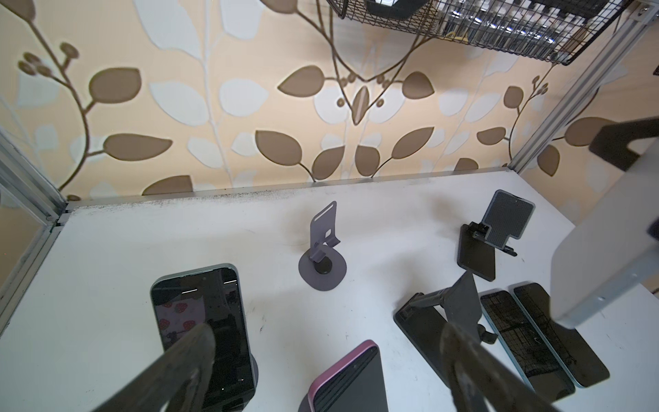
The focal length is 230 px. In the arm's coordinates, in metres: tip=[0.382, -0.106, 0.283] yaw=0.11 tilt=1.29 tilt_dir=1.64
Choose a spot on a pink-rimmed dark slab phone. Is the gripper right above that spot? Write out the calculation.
Pink-rimmed dark slab phone: pixel (351, 382)
Where the gripper would land: (304, 398)
Error right in the image ≈ 0.040 m
Error up in the image ≈ 0.013 m
Image right, in the arm's axes = (cos(yaw), sin(yaw)) = (cos(0.11), sin(0.11)) = (0.994, 0.110)
Image up, in the arm's axes = (-sin(yaw), cos(yaw)) = (-0.110, 0.994)
Move = error right · image right + error up · image up = 0.040 · (0.994, 0.110) + 0.013 · (-0.110, 0.994) = (0.038, 0.017) m
New position = tip + move = (0.382, -0.106) + (0.038, 0.017) = (0.420, -0.089) m
Distance to move = √(0.038² + 0.017²) = 0.042 m
Lined up (within 0.02 m)? 0.042 ≥ 0.02, so no
